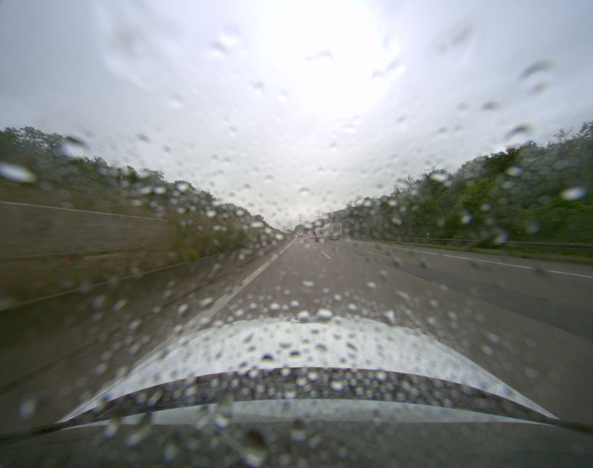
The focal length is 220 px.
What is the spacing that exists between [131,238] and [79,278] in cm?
110

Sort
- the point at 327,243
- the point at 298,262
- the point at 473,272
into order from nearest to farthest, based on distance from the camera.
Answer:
the point at 473,272, the point at 298,262, the point at 327,243

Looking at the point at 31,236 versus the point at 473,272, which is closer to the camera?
the point at 31,236

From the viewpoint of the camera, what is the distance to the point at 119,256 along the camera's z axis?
467cm

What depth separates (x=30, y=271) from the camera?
3095 millimetres

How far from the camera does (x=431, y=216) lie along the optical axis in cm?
2919

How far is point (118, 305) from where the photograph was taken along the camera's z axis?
3842 mm

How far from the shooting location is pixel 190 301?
523 centimetres

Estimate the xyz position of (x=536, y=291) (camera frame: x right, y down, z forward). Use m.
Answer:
(5.89, 1.44, 5.53)

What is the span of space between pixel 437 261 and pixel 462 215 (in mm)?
14807

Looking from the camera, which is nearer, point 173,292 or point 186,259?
point 173,292

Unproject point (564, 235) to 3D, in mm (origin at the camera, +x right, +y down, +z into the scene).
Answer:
(15776, 171, 13241)

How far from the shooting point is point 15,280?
111 inches

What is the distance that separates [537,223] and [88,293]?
21731 mm

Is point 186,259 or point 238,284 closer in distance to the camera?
point 186,259

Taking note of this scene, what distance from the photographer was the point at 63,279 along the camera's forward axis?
3.41 metres

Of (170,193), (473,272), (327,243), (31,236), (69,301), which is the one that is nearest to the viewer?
(69,301)

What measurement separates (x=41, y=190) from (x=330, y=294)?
558 cm

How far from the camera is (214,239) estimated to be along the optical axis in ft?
26.9

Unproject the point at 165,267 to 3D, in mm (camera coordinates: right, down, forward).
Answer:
(-3241, 833, 5330)

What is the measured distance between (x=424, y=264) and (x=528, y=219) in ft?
35.6

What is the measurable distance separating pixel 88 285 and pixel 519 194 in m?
47.3

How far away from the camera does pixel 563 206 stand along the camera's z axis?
15.8 meters
